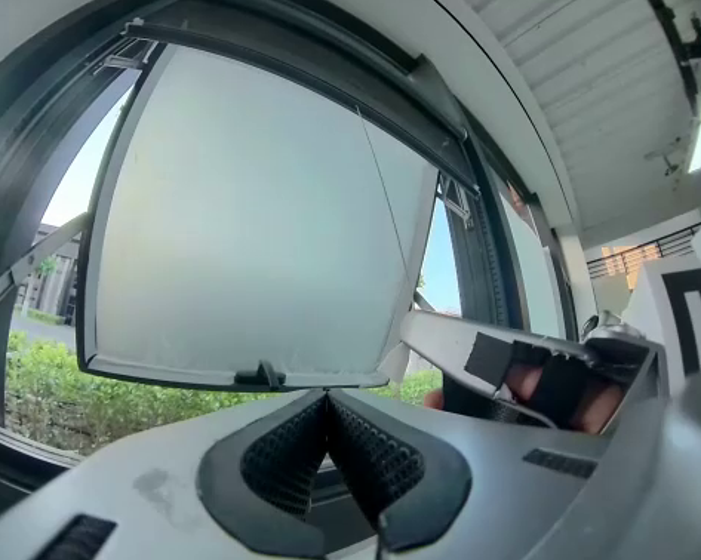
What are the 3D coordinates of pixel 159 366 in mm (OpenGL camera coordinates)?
(-391, -184, -349)

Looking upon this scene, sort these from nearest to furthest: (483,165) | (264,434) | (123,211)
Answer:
(264,434), (123,211), (483,165)

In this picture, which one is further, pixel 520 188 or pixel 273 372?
pixel 520 188

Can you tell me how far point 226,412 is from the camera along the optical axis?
0.07 metres

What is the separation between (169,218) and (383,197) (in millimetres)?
521

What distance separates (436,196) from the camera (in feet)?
2.16

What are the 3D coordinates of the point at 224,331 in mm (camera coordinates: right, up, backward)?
(-265, -110, -422)

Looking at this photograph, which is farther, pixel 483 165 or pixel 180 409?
pixel 180 409

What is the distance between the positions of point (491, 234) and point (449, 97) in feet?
1.99

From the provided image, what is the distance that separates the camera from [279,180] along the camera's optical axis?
17.59 inches

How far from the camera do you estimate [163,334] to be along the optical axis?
35.3cm

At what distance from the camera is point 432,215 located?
2.151ft

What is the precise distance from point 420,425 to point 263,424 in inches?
2.26

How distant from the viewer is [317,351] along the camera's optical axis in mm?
551

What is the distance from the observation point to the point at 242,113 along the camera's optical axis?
0.38m

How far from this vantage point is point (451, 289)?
0.59 meters

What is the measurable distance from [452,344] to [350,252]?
0.47 meters

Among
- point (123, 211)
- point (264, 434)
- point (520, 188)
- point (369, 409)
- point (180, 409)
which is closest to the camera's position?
point (264, 434)

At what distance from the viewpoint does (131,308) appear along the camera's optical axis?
314mm

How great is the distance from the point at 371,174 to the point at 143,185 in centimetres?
53.4

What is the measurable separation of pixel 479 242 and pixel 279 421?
0.59 metres

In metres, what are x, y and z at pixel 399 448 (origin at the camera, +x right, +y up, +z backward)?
(0.017, -0.055, -0.064)

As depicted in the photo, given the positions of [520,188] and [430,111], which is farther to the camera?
[520,188]
